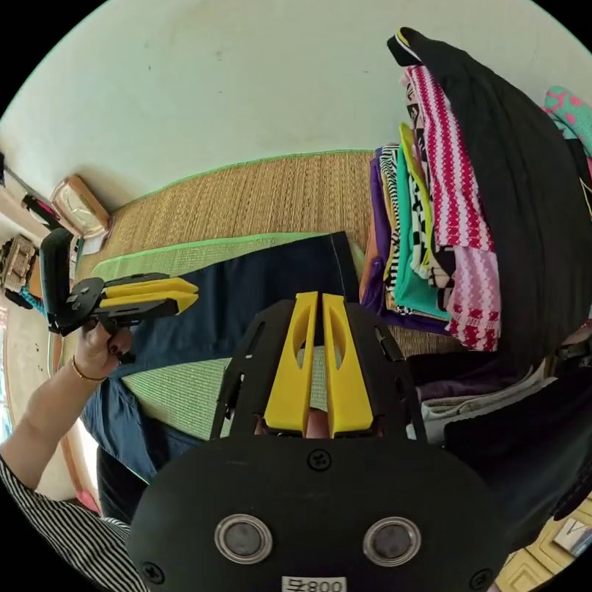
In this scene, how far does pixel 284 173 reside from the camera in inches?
19.57

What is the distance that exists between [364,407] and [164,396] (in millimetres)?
512

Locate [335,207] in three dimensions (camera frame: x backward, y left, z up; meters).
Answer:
(-0.425, -0.083, 0.195)

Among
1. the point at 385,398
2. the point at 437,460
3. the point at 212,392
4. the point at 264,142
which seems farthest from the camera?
the point at 264,142

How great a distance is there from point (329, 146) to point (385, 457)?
65.6cm

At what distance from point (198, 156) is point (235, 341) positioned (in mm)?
618

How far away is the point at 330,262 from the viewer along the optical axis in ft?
1.26

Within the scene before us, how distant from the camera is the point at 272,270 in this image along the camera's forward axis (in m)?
0.41

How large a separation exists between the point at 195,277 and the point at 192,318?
0.10 m

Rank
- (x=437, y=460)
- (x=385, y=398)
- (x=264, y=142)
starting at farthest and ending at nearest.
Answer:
(x=264, y=142) > (x=385, y=398) > (x=437, y=460)

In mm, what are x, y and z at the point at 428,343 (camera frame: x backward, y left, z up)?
(-282, -213, -76)

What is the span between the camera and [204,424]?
1.156 ft

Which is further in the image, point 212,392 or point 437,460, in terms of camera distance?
point 212,392

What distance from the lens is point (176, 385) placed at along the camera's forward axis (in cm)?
39.9

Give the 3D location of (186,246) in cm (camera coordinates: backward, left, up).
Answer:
(-51.4, 29.9, 13.3)

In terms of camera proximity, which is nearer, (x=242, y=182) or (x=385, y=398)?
(x=385, y=398)

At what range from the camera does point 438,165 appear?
0.15m

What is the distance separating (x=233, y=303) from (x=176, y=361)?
19.7 centimetres

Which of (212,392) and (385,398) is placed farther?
(212,392)

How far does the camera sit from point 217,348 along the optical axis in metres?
0.40

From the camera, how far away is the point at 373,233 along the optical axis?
0.34 m

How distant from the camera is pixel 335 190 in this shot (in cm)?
44.0

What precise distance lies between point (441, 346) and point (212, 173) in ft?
2.52
